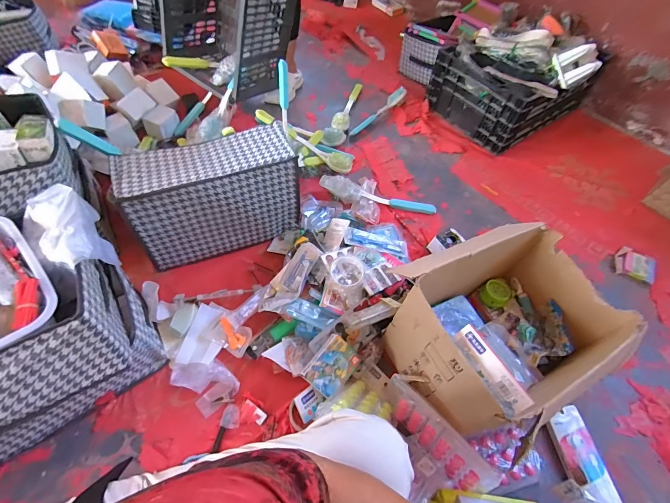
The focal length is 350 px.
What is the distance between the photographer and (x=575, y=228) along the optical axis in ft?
3.735

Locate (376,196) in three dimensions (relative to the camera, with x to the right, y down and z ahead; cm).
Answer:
(13.8, -18.5, 115.7)

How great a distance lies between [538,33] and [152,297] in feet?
4.923

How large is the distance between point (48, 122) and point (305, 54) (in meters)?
1.207

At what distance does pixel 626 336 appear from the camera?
2.166ft

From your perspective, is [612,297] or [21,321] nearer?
[21,321]

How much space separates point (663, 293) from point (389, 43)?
151.9 centimetres

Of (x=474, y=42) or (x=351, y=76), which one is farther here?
(x=351, y=76)

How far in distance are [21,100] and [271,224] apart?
65.4 cm

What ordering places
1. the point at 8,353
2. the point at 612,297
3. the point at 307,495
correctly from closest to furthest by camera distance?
the point at 307,495 < the point at 8,353 < the point at 612,297

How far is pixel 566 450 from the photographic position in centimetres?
73.5

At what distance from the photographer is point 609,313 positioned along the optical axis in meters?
0.703

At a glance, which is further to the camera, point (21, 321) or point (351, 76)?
point (351, 76)

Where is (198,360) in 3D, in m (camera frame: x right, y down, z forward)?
(-0.320, 0.254, 0.813)

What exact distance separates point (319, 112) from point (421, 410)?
3.757 ft

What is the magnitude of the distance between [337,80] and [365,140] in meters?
0.425

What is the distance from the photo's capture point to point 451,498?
62.0 cm

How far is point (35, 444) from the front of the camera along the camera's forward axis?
27.13 inches

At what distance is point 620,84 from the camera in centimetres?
137.7

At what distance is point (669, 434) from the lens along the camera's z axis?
2.555ft

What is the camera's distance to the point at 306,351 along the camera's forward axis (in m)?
0.815

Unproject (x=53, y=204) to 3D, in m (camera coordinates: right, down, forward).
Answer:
(-0.523, -0.088, 0.643)

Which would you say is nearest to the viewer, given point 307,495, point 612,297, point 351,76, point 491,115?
point 307,495
